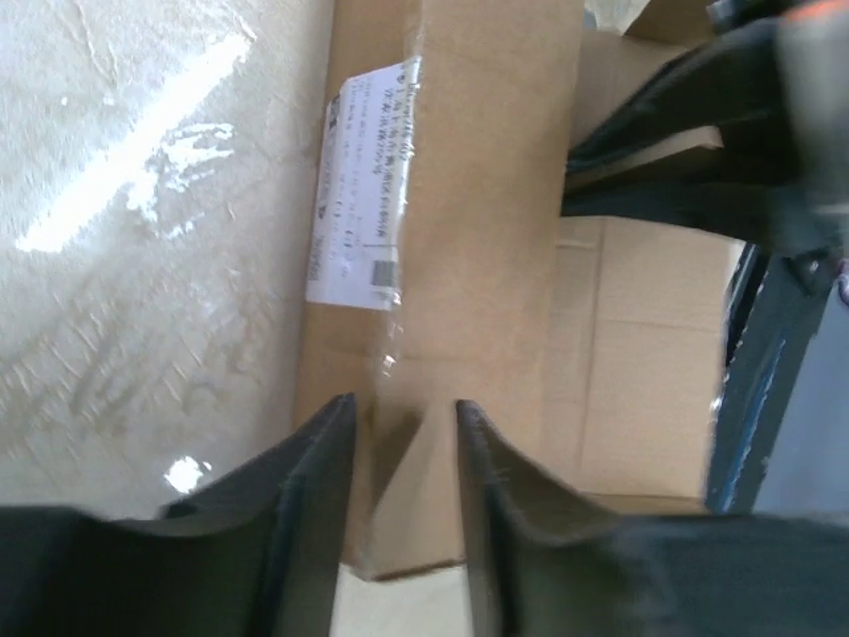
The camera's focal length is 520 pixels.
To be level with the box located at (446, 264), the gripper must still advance 3.9 centimetres.
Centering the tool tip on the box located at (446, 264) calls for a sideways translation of 1.3 centimetres right.
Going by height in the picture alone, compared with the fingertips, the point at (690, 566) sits lower.
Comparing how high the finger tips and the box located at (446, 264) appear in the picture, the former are lower.
